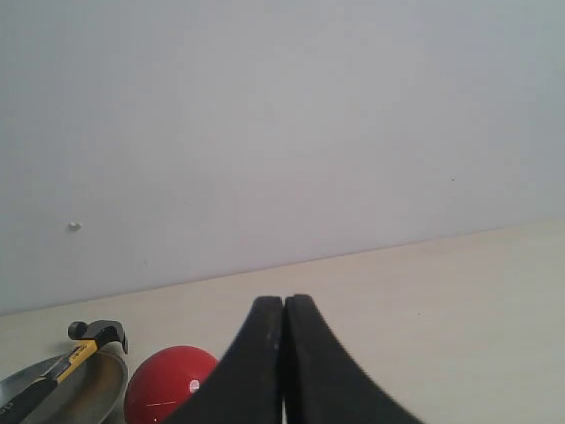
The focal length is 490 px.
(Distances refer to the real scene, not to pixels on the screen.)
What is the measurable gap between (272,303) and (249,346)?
0.021m

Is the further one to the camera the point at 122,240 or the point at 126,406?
the point at 122,240

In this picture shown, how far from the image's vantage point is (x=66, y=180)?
27.89 inches

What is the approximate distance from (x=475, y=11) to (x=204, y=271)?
0.496 m

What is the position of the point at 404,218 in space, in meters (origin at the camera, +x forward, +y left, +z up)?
(0.668, -0.165, -0.009)

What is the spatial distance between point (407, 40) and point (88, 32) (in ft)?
1.292

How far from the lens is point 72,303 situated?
0.793 meters

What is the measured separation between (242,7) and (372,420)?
0.583 meters

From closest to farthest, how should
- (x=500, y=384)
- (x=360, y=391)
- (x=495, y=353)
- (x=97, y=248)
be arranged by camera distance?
1. (x=360, y=391)
2. (x=500, y=384)
3. (x=495, y=353)
4. (x=97, y=248)

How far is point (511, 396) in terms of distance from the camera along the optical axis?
0.399m

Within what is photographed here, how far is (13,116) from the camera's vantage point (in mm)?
677

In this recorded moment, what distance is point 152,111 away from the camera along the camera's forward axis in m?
0.649

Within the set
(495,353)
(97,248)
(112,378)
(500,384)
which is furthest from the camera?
(97,248)

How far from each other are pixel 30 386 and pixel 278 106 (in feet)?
1.388

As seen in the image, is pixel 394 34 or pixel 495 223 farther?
pixel 495 223

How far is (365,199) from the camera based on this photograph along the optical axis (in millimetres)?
663

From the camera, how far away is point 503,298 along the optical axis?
0.517m

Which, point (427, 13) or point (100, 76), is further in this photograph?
point (100, 76)

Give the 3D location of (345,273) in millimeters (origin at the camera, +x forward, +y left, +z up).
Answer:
(648, -82, -80)

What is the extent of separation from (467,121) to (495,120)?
32 millimetres

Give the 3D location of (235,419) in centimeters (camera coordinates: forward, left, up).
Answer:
(6.9, 0.6, -2.9)

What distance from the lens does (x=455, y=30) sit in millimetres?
565

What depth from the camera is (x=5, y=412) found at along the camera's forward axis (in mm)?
497
